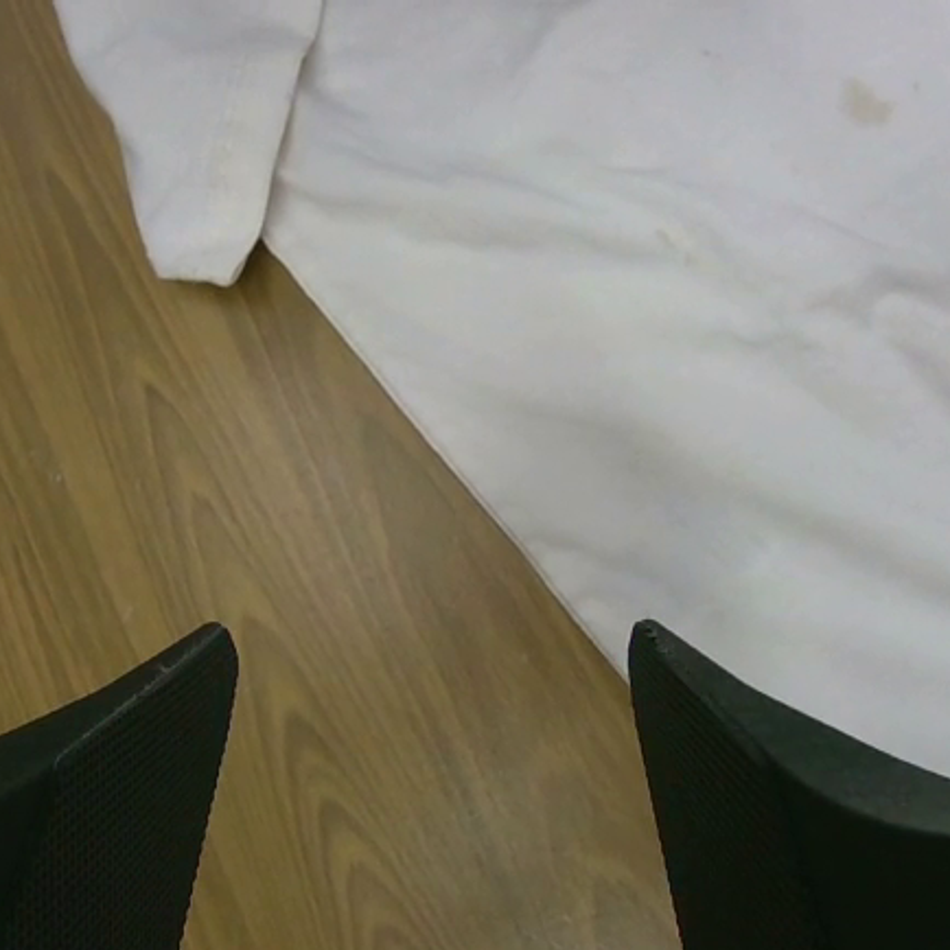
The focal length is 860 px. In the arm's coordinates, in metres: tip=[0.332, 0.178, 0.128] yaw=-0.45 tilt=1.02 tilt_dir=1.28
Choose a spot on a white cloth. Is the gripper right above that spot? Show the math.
White cloth: pixel (758, 296)
Spot straight below the gripper: (533, 640)
Error right in the picture ≈ 0.069 m
Error up in the picture ≈ 0.099 m
Picture right, in the arm's axes = (cos(yaw), sin(yaw)) = (cos(-0.45), sin(-0.45)) = (0.900, -0.435)
Picture up, in the arm's axes = (-sin(yaw), cos(yaw)) = (0.435, 0.900)
Move = error right × picture right + error up × picture up = 0.069 × (0.900, -0.435) + 0.099 × (0.435, 0.900) = (0.105, 0.059) m
Goal = tip + move = (0.332, 0.178) + (0.105, 0.059) = (0.437, 0.237) m
Distance to move = √(0.105² + 0.059²) = 0.120 m
Lined up (within 0.02 m)? 0.120 ≥ 0.02, so no
